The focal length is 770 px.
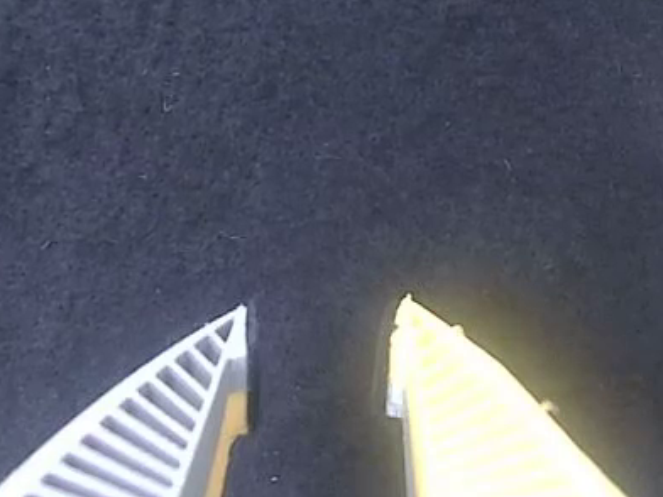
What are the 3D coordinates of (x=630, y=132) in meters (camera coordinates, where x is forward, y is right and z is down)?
(0.187, 0.073, -0.028)

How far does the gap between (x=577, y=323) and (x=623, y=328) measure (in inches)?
0.41

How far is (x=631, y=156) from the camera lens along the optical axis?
185 millimetres

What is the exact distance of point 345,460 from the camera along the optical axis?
0.534 feet

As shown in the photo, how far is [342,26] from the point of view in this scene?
188 mm

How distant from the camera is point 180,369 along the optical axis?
112mm

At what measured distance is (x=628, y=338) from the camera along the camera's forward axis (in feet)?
0.570

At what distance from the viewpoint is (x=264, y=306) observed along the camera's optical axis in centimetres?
17.0

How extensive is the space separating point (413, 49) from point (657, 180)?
0.066 metres

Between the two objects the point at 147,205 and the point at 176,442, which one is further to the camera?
the point at 147,205

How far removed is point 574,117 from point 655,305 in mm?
48

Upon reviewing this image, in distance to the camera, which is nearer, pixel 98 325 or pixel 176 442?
pixel 176 442

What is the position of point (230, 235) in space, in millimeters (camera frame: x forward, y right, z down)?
(173, -23, -3)

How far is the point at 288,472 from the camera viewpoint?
0.530 ft

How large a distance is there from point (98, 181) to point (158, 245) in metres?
0.020

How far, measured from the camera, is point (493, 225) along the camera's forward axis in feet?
0.584

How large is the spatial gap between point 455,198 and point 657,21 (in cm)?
7.3

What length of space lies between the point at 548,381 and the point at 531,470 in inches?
3.19

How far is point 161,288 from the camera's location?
169 mm

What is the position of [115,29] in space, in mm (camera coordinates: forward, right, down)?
(183, -52, -52)

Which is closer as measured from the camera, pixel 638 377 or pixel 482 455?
pixel 482 455
